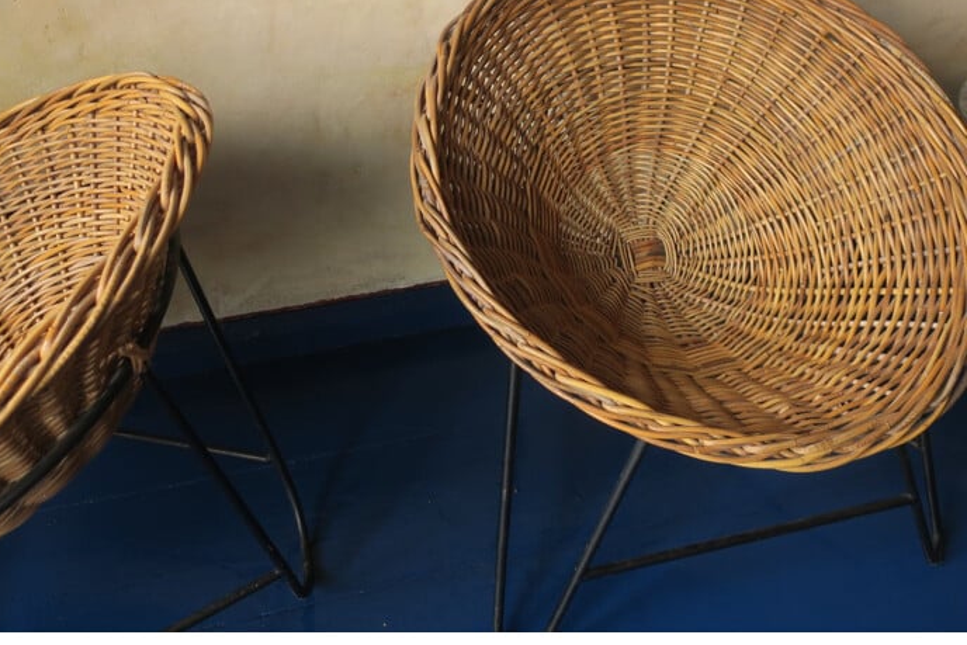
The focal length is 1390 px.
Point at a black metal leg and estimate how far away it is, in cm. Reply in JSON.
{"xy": [221, 477], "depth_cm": 151.3}
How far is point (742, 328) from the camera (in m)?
1.58
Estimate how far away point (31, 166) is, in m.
1.61
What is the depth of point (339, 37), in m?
1.79
